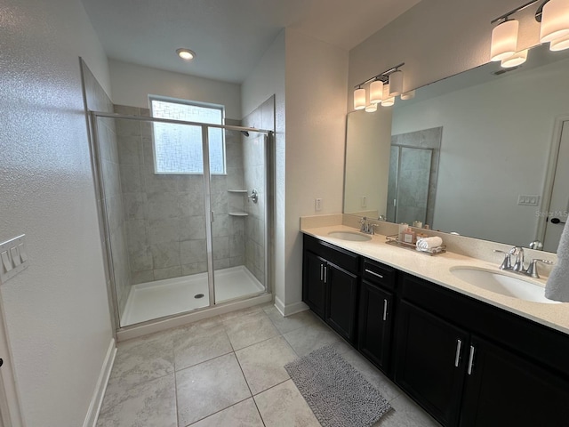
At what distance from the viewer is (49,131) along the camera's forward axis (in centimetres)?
107

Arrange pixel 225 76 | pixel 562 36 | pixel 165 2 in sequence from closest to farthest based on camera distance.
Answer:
pixel 562 36, pixel 165 2, pixel 225 76

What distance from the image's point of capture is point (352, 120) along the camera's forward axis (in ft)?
7.63

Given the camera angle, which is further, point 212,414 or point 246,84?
point 246,84

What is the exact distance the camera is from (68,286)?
115 centimetres

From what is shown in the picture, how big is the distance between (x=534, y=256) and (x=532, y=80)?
0.98 metres

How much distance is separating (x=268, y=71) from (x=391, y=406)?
2.95m

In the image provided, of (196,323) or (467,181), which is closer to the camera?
(467,181)

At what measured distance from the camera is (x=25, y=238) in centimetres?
82

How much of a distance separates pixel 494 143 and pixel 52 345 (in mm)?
2538

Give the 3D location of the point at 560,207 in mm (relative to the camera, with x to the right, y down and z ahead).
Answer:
(1442, -30, 1168)

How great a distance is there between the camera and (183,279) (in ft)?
9.88

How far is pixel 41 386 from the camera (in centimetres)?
86

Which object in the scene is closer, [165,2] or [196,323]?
[165,2]

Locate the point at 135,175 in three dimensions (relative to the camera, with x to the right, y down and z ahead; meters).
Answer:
(-1.80, -0.46, 2.70)

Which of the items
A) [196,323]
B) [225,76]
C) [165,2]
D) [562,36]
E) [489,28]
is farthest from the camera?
[225,76]

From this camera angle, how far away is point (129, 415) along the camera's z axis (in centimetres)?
136

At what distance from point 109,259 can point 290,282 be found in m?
1.66

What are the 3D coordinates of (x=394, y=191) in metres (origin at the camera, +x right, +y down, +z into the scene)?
(1.01, -0.20, 2.05)

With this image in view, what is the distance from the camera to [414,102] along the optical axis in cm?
180

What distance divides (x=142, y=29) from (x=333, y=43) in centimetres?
175

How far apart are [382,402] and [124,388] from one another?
173 centimetres

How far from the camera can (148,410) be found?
1.39 meters
